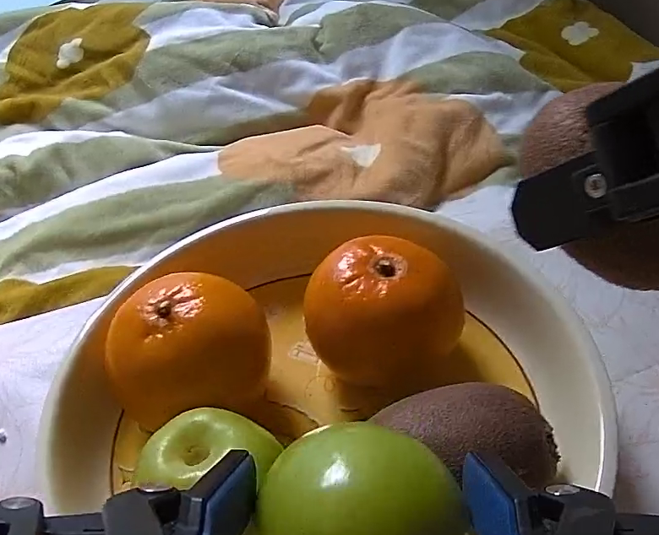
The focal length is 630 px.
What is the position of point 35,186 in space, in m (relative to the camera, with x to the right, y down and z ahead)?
(-0.343, -0.099, 0.676)

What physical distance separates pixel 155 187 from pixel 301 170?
148mm

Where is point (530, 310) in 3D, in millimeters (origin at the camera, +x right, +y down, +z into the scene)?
(77, 16, 235)

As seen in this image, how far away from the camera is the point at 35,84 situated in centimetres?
81.0

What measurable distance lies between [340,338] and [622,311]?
0.445 feet

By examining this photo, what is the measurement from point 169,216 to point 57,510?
0.434m

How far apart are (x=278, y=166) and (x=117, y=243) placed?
0.176 meters

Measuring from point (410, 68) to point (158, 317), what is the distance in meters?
0.593

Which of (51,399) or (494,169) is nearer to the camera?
(51,399)

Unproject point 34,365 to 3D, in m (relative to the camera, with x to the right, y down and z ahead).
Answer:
(-0.141, 0.044, 0.274)

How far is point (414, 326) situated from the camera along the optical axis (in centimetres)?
21.6

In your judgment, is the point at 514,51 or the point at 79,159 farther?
the point at 514,51

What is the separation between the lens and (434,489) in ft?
0.405

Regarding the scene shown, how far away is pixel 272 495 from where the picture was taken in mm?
128

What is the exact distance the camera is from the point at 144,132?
0.732 meters

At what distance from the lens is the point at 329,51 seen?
75.9cm

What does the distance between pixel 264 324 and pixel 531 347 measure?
10.2cm

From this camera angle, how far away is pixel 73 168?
2.249 feet

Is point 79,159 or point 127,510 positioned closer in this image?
point 127,510

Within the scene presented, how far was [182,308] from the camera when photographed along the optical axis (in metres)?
0.214

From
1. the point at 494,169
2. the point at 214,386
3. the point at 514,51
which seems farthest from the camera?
the point at 514,51

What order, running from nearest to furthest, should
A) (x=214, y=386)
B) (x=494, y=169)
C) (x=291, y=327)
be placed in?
(x=214, y=386) → (x=291, y=327) → (x=494, y=169)

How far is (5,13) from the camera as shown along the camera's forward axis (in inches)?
36.12
